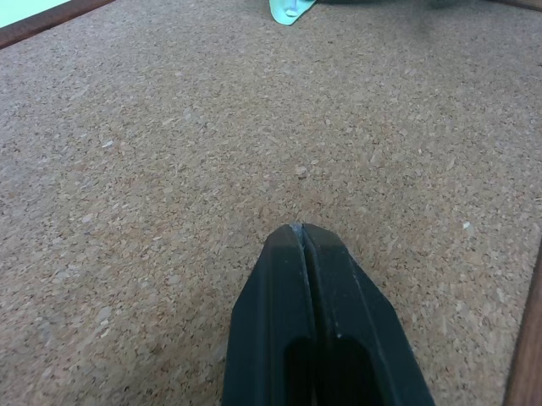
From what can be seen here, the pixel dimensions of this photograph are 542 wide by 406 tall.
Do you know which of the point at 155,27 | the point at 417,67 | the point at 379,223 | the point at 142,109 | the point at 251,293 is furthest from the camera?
the point at 155,27

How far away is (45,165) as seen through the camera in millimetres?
125

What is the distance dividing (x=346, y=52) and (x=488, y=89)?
0.230 feet

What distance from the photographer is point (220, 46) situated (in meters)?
0.177

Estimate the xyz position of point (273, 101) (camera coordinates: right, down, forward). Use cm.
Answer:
(0.1, -4.6, 14.8)

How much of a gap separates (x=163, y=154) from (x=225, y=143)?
2.5 centimetres

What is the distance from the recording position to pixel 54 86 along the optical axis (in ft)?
0.511

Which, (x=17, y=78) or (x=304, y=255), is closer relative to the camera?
(x=304, y=255)

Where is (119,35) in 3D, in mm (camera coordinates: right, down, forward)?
(-86, -97, 186)

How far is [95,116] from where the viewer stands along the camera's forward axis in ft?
0.467

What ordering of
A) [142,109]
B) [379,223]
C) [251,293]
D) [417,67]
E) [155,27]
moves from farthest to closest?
1. [155,27]
2. [417,67]
3. [142,109]
4. [379,223]
5. [251,293]

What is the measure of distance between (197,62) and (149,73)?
24mm

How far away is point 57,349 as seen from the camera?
85mm

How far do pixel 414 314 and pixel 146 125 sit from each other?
0.397 feet

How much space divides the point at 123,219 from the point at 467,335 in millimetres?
108

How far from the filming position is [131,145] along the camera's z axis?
0.430 feet

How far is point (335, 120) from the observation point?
0.459ft

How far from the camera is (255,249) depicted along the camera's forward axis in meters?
0.103

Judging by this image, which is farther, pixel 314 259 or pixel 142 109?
pixel 142 109

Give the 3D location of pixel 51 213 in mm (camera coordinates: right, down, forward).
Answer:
(-74, 3, 111)

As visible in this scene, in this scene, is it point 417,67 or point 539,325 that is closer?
point 539,325

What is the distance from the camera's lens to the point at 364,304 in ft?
0.221

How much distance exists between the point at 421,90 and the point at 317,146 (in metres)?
0.065
